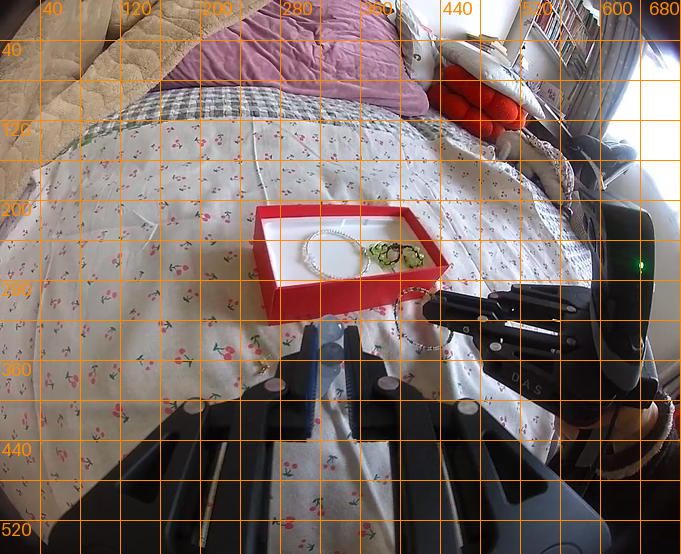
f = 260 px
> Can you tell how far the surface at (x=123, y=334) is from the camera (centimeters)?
16.6 centimetres.
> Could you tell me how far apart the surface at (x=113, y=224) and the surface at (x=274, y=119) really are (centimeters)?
28.8 centimetres.
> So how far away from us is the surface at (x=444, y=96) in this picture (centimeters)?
76.2 centimetres.
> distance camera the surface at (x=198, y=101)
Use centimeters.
35.6 centimetres.
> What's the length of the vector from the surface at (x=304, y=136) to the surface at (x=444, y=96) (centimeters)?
74.6 centimetres.
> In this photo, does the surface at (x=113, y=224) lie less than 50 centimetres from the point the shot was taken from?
Yes.
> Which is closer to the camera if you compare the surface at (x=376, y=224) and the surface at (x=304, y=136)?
The surface at (x=376, y=224).
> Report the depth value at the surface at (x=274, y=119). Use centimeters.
37.0 centimetres.
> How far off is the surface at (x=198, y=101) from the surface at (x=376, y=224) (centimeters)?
38.7 centimetres.
